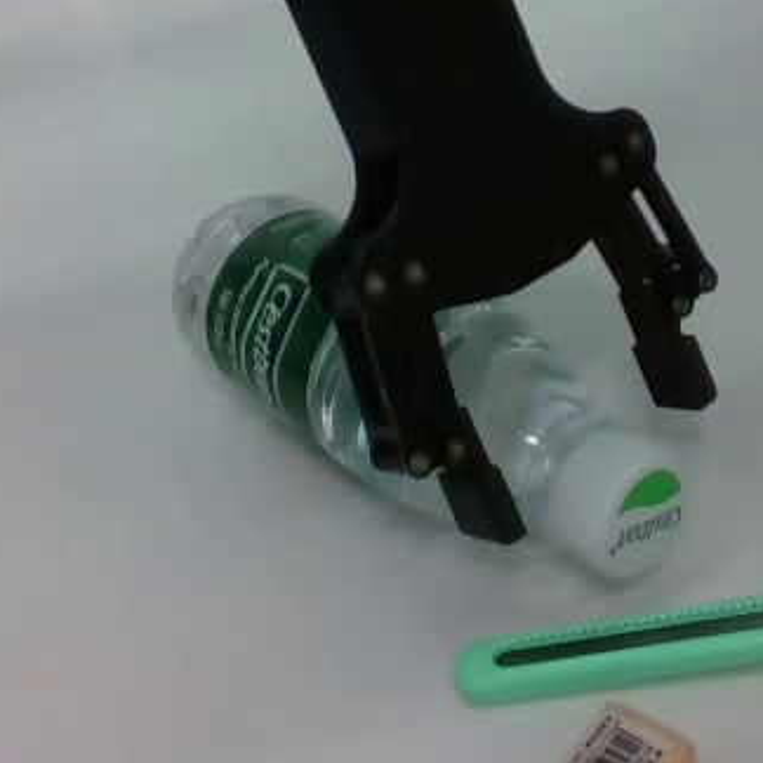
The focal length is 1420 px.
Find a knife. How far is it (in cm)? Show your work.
Position in the image: (733, 637)
Edge pixels: (730, 600), (741, 668)
Apparent size = √((741 - 730)² + (668 - 600)²) = 69 px
Real size ≈ 1.6 cm
Depth = focal length × real size / apparent size = 1420 × 1.6 / 69 = 32.9 cm
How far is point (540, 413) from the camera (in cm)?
35.0
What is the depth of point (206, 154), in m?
0.613
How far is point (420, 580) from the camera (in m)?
0.371
